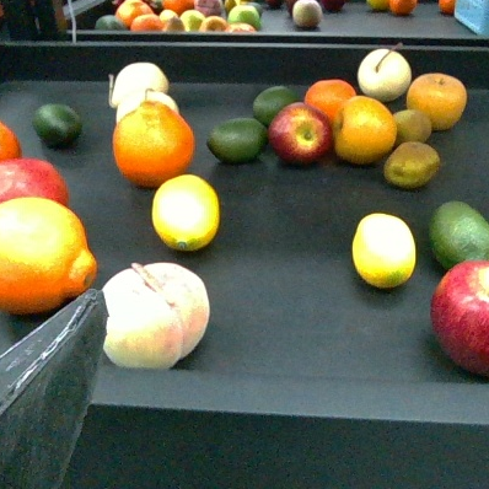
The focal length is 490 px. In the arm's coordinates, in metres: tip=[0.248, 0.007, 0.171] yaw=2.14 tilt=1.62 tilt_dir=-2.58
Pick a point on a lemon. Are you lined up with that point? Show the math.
Lemon: pixel (383, 250)
Spot straight below the gripper: below the image
Error right in the image ≈ 0.084 m
Error up in the image ≈ 0.279 m
Image right, in the arm's axes = (cos(yaw), sin(yaw)) = (cos(2.14), sin(2.14)) = (-0.539, 0.842)
Image up, in the arm's axes = (-sin(yaw), cos(yaw)) = (-0.842, -0.539)
Move = error right × image right + error up × image up = 0.084 × (-0.539, 0.842) + 0.279 × (-0.842, -0.539) = (-0.280, -0.080) m
Goal = tip + move = (0.248, 0.007) + (-0.280, -0.080) = (-0.032, -0.073) m
Length of the move = √((-0.280)² + (-0.080)²) = 0.291 m
Lined up (within 0.02 m)? 0.291 ≥ 0.02, so no
